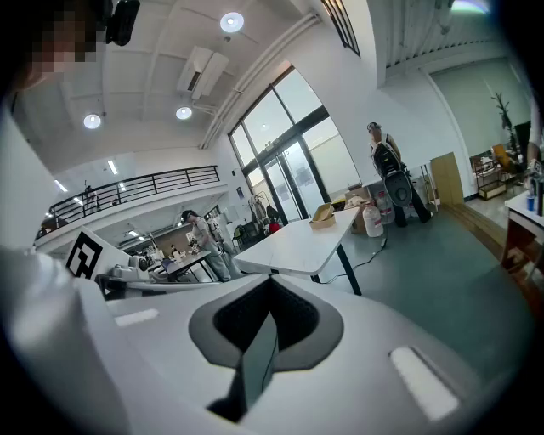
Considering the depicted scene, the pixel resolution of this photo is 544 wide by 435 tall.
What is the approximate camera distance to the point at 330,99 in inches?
88.65

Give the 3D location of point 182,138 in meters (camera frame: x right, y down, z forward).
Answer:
(-3.830, -3.163, 4.454)

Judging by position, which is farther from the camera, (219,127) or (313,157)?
(219,127)

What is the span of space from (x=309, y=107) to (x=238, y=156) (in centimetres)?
330.0

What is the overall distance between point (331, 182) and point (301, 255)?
3031 mm

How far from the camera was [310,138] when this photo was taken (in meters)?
3.09

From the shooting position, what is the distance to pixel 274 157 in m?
3.94

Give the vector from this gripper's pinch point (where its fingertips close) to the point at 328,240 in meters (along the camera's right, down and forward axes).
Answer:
(0.267, 0.077, 0.445)

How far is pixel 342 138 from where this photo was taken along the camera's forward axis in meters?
2.43

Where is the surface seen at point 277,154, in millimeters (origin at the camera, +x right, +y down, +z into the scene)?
(189, -1810, 3804)

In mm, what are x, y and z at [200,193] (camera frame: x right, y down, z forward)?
(-2808, -753, 4684)

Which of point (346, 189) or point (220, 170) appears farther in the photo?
point (220, 170)

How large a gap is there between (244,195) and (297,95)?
379.2cm

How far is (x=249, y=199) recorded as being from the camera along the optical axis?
482.3 cm

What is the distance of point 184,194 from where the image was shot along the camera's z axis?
421.5 centimetres

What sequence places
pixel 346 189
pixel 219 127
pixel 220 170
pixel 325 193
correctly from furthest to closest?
pixel 220 170, pixel 219 127, pixel 325 193, pixel 346 189

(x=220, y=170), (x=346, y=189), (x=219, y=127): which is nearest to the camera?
(x=346, y=189)

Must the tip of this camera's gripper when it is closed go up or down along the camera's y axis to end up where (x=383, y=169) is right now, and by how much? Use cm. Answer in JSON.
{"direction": "up", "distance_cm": 61.7}

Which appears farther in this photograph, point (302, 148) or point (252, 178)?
point (252, 178)

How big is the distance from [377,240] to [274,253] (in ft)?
5.55

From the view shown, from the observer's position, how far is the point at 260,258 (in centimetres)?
69.6

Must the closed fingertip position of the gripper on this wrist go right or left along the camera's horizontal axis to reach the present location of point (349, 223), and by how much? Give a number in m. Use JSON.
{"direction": "right", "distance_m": 0.430}

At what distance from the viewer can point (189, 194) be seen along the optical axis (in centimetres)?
435.2

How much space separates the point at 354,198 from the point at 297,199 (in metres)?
1.88

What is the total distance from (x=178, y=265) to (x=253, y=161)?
3.99 m

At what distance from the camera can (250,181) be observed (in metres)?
5.00

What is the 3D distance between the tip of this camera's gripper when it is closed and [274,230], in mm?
3864
